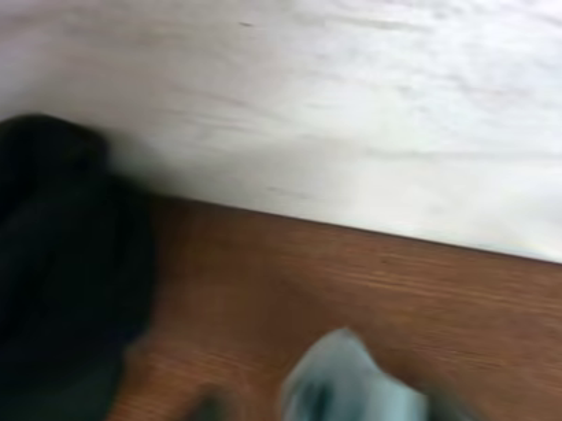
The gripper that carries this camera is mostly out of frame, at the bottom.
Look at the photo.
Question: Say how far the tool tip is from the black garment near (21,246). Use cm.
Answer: 17.0 cm

